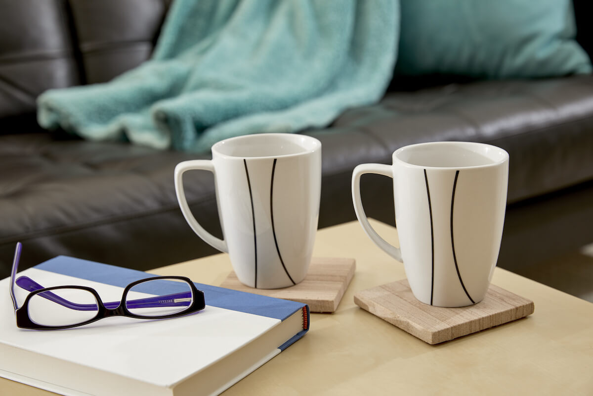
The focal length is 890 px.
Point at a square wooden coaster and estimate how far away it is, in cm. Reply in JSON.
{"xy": [441, 318], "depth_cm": 66.6}
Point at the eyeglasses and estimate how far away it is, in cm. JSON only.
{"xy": [92, 304], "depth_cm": 65.9}
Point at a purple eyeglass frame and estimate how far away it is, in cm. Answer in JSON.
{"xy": [101, 304], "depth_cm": 64.0}
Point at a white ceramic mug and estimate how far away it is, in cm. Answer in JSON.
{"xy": [444, 217], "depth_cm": 64.4}
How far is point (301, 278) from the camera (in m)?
0.749
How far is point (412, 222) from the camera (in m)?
0.661
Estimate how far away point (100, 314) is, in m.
0.639
